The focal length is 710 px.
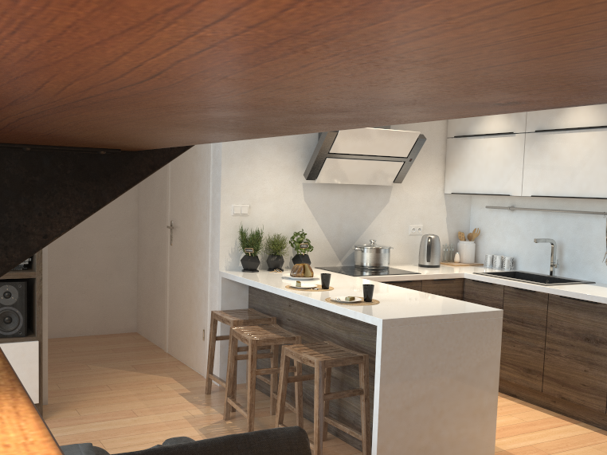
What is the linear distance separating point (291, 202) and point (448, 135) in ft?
5.29

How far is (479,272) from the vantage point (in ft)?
18.3

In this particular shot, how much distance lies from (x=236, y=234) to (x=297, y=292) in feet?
3.67

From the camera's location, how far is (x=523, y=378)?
197 inches

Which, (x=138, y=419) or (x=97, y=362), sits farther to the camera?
(x=97, y=362)

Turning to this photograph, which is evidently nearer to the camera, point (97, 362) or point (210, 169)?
point (210, 169)

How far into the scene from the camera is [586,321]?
4554mm

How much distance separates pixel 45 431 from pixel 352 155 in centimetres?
516

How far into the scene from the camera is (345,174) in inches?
214

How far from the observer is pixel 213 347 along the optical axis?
487 cm

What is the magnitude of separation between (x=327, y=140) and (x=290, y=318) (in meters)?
1.34

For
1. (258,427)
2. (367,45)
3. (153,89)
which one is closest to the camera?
(367,45)

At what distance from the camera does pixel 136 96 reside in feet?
1.17

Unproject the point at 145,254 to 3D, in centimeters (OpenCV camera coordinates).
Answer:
(-149, 26, 662)

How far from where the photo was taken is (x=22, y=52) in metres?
0.24

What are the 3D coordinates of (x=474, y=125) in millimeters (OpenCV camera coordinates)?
(1385, -826, 5811)

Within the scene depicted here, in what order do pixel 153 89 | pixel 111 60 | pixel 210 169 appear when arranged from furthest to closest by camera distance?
pixel 210 169, pixel 153 89, pixel 111 60

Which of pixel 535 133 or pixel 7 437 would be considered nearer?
pixel 7 437

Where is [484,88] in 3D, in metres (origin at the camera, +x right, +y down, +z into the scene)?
(0.08, -0.06, 0.30)

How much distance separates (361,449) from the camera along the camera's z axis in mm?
3942

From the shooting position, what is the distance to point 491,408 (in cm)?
381

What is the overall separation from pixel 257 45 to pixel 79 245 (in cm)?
667

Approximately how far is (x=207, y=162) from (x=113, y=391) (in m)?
1.80
